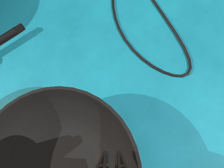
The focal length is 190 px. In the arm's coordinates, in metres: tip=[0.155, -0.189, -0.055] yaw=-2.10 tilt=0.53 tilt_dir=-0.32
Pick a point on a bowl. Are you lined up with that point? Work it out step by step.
Bowl: pixel (52, 138)
Going straight down, the gripper lands at: (117, 151)
Error right in the picture: about -0.074 m
Error up in the picture: about 0.014 m
Picture right, in the arm's axes = (cos(yaw), sin(yaw)) = (cos(-2.10), sin(-2.10)) = (-0.505, -0.863)
Picture up, in the arm's axes = (-sin(yaw), cos(yaw)) = (0.863, -0.505)
Move = error right * picture right + error up * picture up = -0.074 * (-0.505, -0.863) + 0.014 * (0.863, -0.505) = (0.049, 0.057) m
Goal = tip + move = (0.155, -0.189) + (0.049, 0.057) = (0.204, -0.132) m
Distance to move = sqrt(0.049^2 + 0.057^2) = 0.075 m
Lined up (within 0.02 m)? 0.075 >= 0.02, so no
